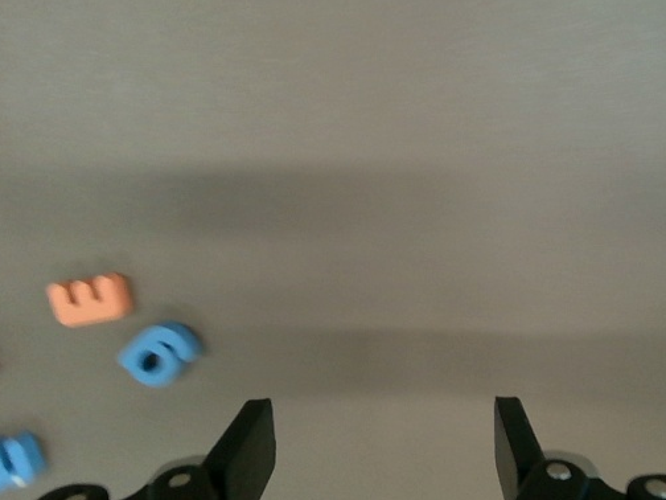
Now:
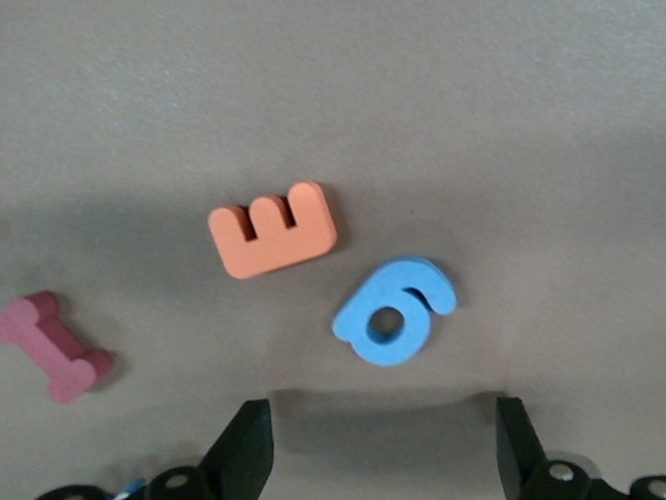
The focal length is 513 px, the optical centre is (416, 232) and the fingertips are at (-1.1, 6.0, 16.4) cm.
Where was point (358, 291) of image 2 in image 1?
[131, 341]
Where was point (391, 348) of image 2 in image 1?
[153, 376]
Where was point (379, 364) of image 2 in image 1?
[146, 384]
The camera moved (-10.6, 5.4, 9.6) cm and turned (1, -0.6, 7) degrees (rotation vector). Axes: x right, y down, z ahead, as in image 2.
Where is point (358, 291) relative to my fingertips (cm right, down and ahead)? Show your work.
In image 1: (131, 341)
Lens distortion: small
Corrected for the turn = (131, 341) rotated by (-1, 0.6, -7) degrees = (153, 383)
Shift in x = 153 - 358 = -205 px
Pixels from centre = 153 - 416 = -263 px
Depth = (focal length × move right - pixels from centre × move ahead) / shift = (513 × (-10.6) - (-263) × 9.6) / (-205) = (-5437.8 - (-2524.8)) / (-205) = -2913 / (-205) = 14.2 cm
Right of the camera = (x - centre x) × depth / focal length = (358 - 416) × 14.2 / 513 = -1.6 cm
Down from the camera = (y - centre y) × depth / focal length = (291 - 232) × 14.2 / 513 = 1.6 cm
Offset = (right, down, depth) - fingertips = (-1.6, 1.6, 14.2) - (-1.1, 6.0, 16.4) = (-0.5, -4.4, -2.2) cm
Between the fingers? no
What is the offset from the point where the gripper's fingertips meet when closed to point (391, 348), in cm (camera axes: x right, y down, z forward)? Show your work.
In image 1: (153, 376)
Lens distortion: small
Corrected for the turn = (153, 376) rotated by (-1, 0.6, -7) degrees = (178, 416)
Shift in x = 178 - 391 = -213 px
Pixels from centre = 178 - 416 = -238 px
Depth = (focal length × move right - pixels from centre × move ahead) / shift = (513 × (-10.6) - (-238) × 9.6) / (-213) = (-5437.8 - (-2284.8)) / (-213) = -3153 / (-213) = 14.8 cm
Right of the camera = (x - centre x) × depth / focal length = (391 - 416) × 14.8 / 513 = -0.7 cm
Down from the camera = (y - centre y) × depth / focal length = (348 - 232) × 14.8 / 513 = 3.3 cm
Offset = (right, down, depth) - fingertips = (-0.7, 3.3, 14.8) - (-1.1, 6.0, 16.4) = (0.4, -2.7, -1.6) cm
Between the fingers? no
